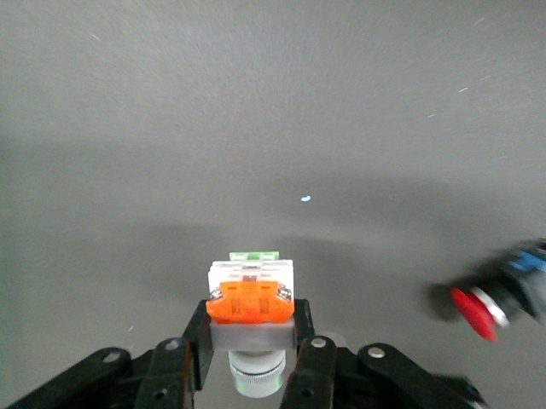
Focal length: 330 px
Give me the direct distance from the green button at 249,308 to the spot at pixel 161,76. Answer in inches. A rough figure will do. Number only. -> 7
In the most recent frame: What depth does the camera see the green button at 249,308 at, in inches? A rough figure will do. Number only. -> 5
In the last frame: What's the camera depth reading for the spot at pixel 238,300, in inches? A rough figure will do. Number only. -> 5
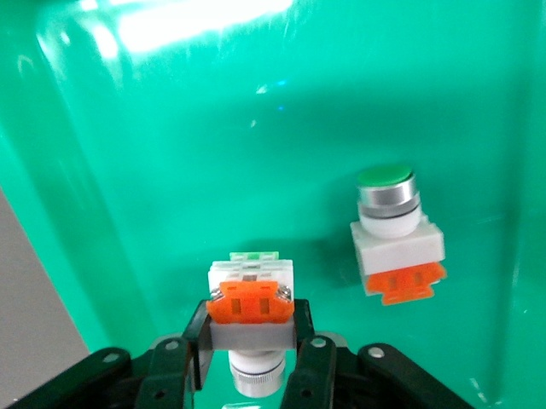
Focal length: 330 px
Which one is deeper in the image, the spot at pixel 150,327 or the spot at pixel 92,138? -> spot at pixel 150,327
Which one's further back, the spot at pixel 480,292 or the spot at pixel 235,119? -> spot at pixel 480,292
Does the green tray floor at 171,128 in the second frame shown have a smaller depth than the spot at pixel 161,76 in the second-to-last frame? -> Yes.
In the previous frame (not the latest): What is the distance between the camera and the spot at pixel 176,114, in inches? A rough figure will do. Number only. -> 9
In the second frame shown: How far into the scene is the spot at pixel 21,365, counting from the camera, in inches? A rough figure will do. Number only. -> 9
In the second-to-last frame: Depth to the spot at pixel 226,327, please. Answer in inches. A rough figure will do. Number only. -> 6
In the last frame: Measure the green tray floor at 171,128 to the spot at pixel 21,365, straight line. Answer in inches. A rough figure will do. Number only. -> 8
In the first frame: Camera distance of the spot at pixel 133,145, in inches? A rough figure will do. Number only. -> 9
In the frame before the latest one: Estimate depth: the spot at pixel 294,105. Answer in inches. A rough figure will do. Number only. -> 9
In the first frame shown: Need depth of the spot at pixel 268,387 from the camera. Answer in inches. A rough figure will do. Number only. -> 6
